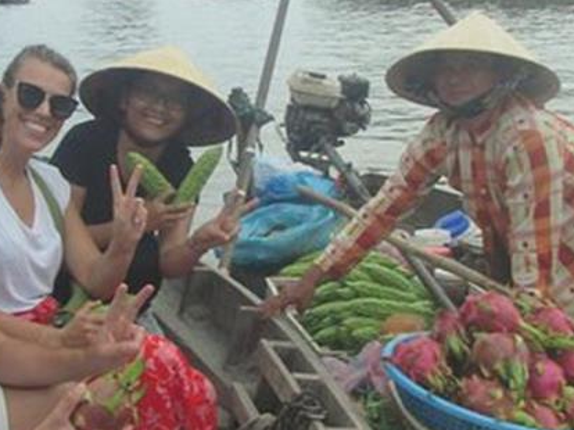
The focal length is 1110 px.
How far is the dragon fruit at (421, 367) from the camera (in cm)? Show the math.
Edges: (401, 338), (452, 388)
Actual size ~ 19.3 cm
Size in the image = sqrt((452 - 401)**2 + (388 - 338)**2) = 71 px
Depth = focal length * actual size / size in the image = 1110 * 19.3 / 71 = 301.7 cm
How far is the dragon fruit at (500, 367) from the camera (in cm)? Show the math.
Edges: (514, 334), (514, 394)
Actual size ~ 15.4 cm
Size in the image = 394 - 334 = 60 px
Depth = focal length * actual size / size in the image = 1110 * 15.4 / 60 = 284.9 cm
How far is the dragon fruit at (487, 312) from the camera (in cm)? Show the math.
Edges: (459, 311), (520, 313)
Actual size ~ 16.1 cm
Size in the image = sqrt((520 - 459)**2 + (313 - 311)**2) = 61 px
Depth = focal length * actual size / size in the image = 1110 * 16.1 / 61 = 293.0 cm
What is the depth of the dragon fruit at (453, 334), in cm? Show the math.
Edges: (440, 313), (465, 365)
Actual size ~ 15.6 cm
Size in the image = sqrt((465 - 440)**2 + (365 - 313)**2) = 58 px
Depth = focal length * actual size / size in the image = 1110 * 15.6 / 58 = 298.6 cm
